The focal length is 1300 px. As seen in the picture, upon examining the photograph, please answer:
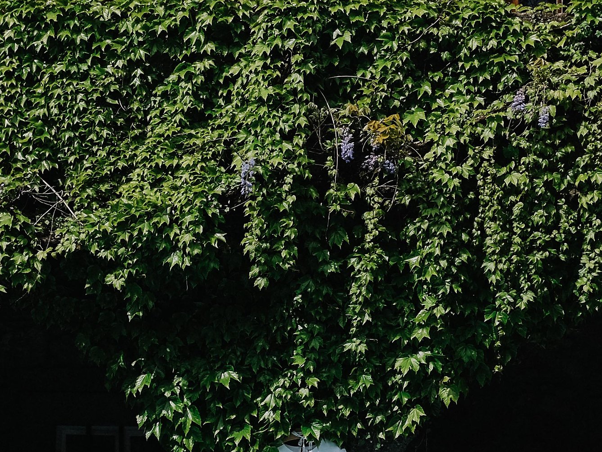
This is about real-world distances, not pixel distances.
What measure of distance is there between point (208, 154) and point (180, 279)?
0.61 metres

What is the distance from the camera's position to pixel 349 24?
253 inches

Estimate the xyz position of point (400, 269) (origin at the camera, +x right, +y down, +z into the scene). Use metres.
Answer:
(0.48, 0.21, 6.27)

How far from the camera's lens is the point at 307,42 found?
6356mm

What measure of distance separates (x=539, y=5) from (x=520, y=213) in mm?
1070

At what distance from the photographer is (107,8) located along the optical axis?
21.3 feet

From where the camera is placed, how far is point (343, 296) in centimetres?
626

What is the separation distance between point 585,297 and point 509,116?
0.93 metres

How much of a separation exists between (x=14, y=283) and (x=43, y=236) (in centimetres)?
27

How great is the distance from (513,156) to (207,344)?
1.73 m

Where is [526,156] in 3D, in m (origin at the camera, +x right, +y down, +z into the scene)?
(1.07, -0.33, 6.21)

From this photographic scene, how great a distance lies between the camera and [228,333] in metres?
6.31

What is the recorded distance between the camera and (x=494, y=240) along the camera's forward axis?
6.17 metres

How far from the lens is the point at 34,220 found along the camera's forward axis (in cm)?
637

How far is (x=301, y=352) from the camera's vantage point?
6219 millimetres

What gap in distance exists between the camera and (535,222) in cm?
619

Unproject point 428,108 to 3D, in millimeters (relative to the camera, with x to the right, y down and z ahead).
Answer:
(617, -565, 6369)

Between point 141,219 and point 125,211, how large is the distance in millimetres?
100
